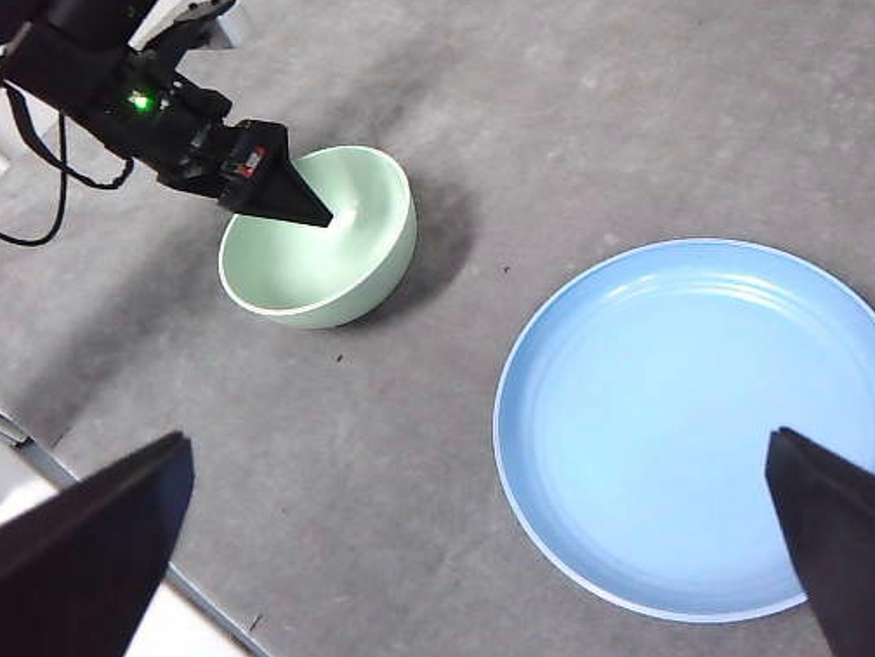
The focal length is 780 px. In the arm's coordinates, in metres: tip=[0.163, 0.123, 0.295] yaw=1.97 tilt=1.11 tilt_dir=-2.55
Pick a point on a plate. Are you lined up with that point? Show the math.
Plate: pixel (648, 383)
Spot straight below the gripper: below the picture
Error right in the picture ≈ -0.003 m
Error up in the picture ≈ 0.164 m
Picture right, in the arm's axes = (cos(yaw), sin(yaw)) = (cos(1.97), sin(1.97)) = (-0.389, 0.921)
Picture up, in the arm's axes = (-sin(yaw), cos(yaw)) = (-0.921, -0.389)
Move = error right · picture right + error up · picture up = -0.003 · (-0.389, 0.921) + 0.164 · (-0.921, -0.389) = (-0.150, -0.067) m
New position = tip + move = (0.163, 0.123) + (-0.150, -0.067) = (0.013, 0.056) m
Length of the move = √((-0.150)² + (-0.067)²) = 0.164 m
Lined up (within 0.02 m)? 0.164 ≥ 0.02, so no
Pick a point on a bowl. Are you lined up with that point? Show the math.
Bowl: pixel (294, 273)
Spot straight below the gripper: below the picture
Error right in the picture ≈ -0.229 m
Error up in the picture ≈ 0.289 m
Picture right, in the arm's axes = (cos(yaw), sin(yaw)) = (cos(1.97), sin(1.97)) = (-0.389, 0.921)
Picture up, in the arm's axes = (-sin(yaw), cos(yaw)) = (-0.921, -0.389)
Move = error right · picture right + error up · picture up = -0.229 · (-0.389, 0.921) + 0.289 · (-0.921, -0.389) = (-0.177, -0.323) m
New position = tip + move = (0.163, 0.123) + (-0.177, -0.323) = (-0.014, -0.200) m
Length of the move = √((-0.177)² + (-0.323)²) = 0.368 m
Lined up (within 0.02 m)? 0.368 ≥ 0.02, so no
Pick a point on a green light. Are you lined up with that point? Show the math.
Green light: pixel (143, 103)
Spot straight below the gripper: below the picture
Error right in the picture ≈ -0.231 m
Error up in the picture ≈ 0.289 m
Picture right, in the arm's axes = (cos(yaw), sin(yaw)) = (cos(1.97), sin(1.97)) = (-0.389, 0.921)
Picture up, in the arm's axes = (-sin(yaw), cos(yaw)) = (-0.921, -0.389)
Move = error right · picture right + error up · picture up = -0.231 · (-0.389, 0.921) + 0.289 · (-0.921, -0.389) = (-0.176, -0.325) m
New position = tip + move = (0.163, 0.123) + (-0.176, -0.325) = (-0.013, -0.202) m
Length of the move = √((-0.176)² + (-0.325)²) = 0.370 m
Lined up (within 0.02 m)? 0.370 ≥ 0.02, so no
